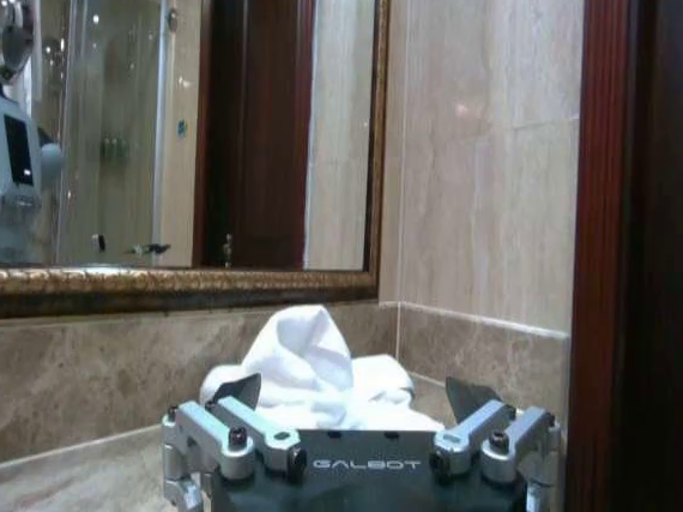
is the camera less than 50 inches away from the towel seen at (304, 361) yes
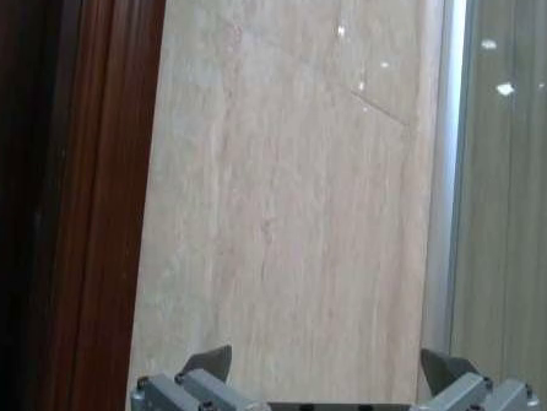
is the camera less than 52 inches away from the point at (454, 315) yes
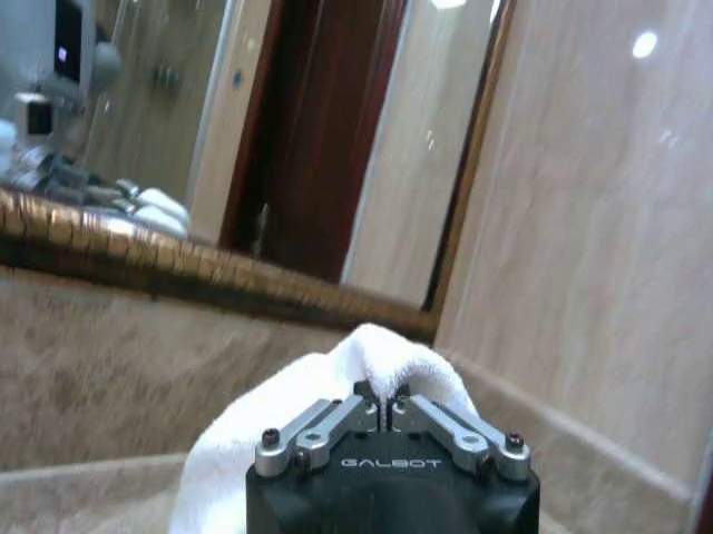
is the camera less than 80 inches away from the point at (358, 90) yes
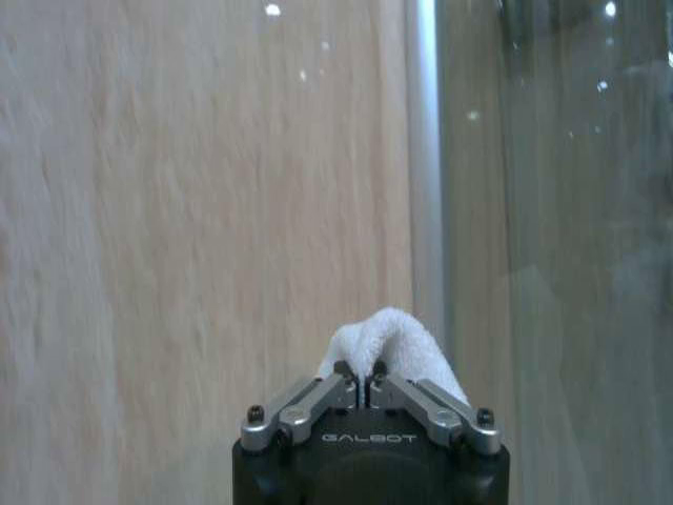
is the camera less than 10 inches away from the white terry towel seen at (391, 339) yes
